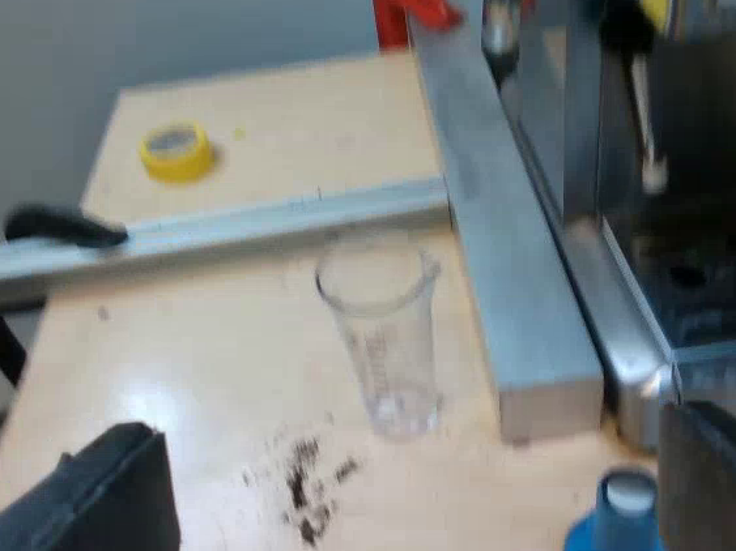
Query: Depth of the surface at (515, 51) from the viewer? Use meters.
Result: 0.614 meters.
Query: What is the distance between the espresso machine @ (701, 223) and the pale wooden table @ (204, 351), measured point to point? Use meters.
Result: 0.298 meters.
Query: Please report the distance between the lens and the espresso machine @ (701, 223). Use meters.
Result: 0.425 meters.
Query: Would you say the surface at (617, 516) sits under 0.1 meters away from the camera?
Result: No.
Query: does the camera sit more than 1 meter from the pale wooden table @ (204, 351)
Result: No.
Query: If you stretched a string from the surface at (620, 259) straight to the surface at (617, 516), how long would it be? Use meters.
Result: 0.156 meters.
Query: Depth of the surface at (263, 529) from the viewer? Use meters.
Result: 0.397 meters.
